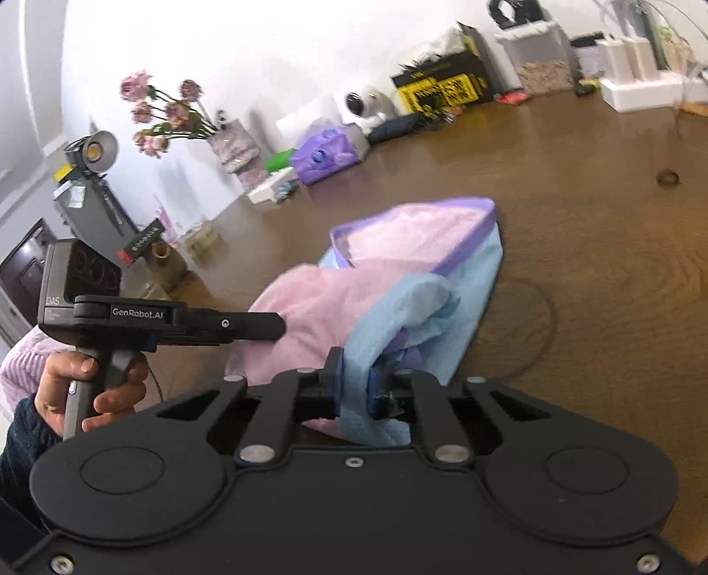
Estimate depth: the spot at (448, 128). 537 mm.
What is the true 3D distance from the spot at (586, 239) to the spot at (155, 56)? 1569 mm.
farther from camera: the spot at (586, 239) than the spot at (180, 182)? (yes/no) No.
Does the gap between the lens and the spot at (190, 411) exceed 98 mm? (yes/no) No.
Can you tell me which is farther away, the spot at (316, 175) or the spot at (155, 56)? The spot at (155, 56).
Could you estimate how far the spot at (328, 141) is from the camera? 590 mm.
